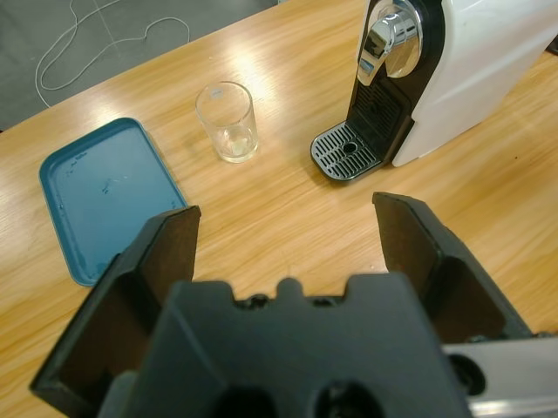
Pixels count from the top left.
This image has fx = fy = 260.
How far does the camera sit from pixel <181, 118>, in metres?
0.420 metres.

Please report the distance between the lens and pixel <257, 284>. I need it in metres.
0.327 metres, roughly.

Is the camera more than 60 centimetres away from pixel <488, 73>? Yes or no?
No

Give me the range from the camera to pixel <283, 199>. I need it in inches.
14.4 inches, roughly.

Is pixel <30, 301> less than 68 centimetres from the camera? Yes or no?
Yes

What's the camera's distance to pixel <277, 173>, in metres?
Estimated at 0.379 metres.

